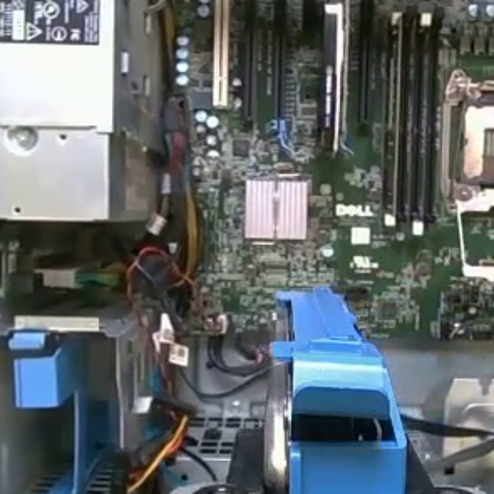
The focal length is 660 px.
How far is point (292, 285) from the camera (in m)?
0.48
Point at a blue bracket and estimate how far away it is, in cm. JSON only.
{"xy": [345, 484], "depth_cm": 12.1}
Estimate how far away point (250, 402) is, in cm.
49.7
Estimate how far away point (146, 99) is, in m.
0.41
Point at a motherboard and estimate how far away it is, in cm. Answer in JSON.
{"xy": [401, 96], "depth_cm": 46.5}
